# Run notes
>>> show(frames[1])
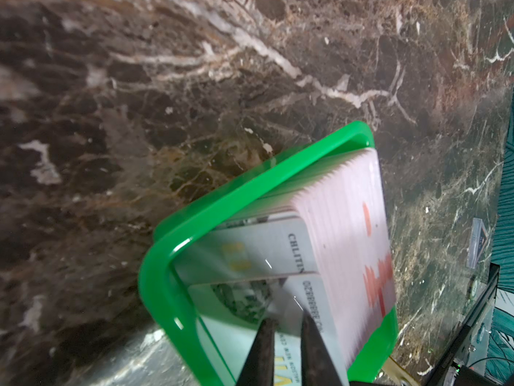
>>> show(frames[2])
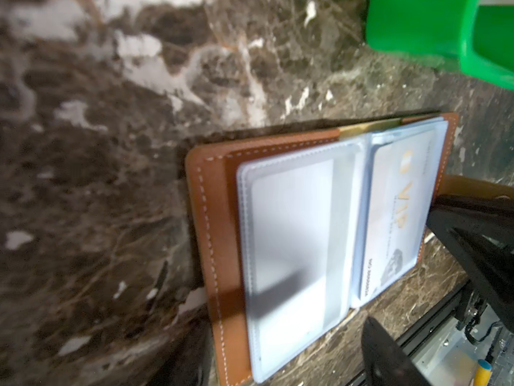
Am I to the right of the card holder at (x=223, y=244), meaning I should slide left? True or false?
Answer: True
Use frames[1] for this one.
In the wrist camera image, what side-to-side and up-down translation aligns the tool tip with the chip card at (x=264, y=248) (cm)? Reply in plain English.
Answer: 1 cm left and 4 cm up in the gripper's frame.
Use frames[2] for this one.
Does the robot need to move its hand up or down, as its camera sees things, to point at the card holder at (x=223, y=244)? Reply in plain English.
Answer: Go up to aim at the card holder at (x=223, y=244).
